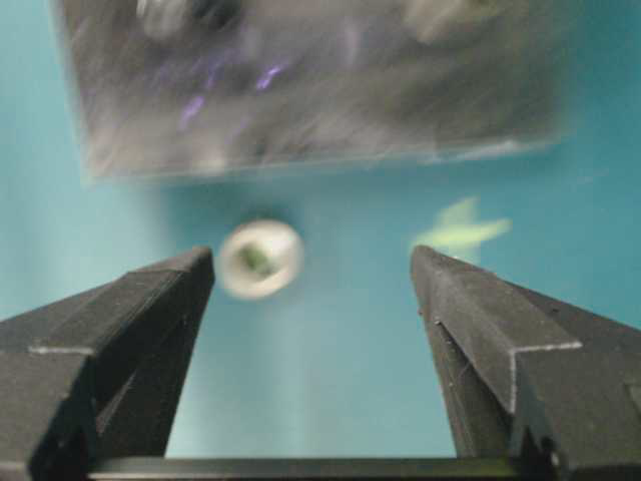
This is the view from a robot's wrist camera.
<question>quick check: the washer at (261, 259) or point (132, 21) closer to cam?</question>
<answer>point (132, 21)</answer>
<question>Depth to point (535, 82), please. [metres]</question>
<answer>0.188</answer>
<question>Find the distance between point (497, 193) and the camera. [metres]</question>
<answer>0.223</answer>
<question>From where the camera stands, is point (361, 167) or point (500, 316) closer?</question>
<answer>point (500, 316)</answer>
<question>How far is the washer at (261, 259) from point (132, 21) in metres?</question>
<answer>0.088</answer>
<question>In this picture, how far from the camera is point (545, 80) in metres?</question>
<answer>0.188</answer>
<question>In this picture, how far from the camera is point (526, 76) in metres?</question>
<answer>0.188</answer>
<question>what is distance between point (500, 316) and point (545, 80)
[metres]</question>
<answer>0.109</answer>
